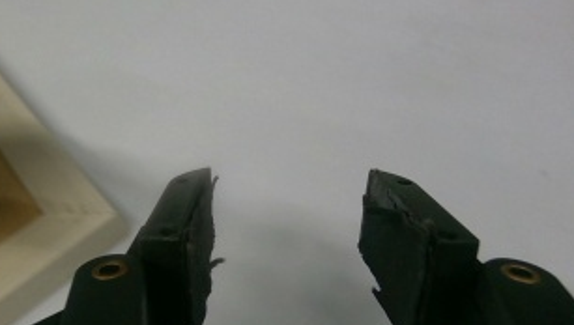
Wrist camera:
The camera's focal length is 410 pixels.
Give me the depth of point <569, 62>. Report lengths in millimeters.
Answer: 248 mm
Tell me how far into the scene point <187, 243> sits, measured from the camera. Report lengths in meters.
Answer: 0.072 m
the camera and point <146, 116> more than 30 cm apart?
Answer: No
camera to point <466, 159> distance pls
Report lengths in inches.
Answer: 8.1 in
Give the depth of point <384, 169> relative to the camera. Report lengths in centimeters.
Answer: 20.2 cm
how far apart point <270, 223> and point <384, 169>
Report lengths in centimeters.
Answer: 6.2 cm
